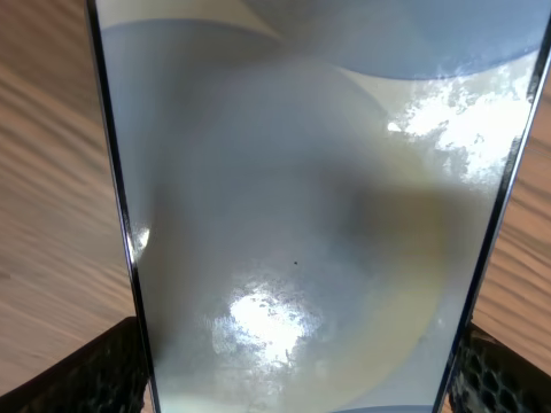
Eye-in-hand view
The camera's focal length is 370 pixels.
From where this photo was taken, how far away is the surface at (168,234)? About 7.6 centimetres.
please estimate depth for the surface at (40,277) About 15.7 centimetres.
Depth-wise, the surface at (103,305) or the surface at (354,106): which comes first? The surface at (354,106).
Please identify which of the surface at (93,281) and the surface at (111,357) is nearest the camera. The surface at (111,357).
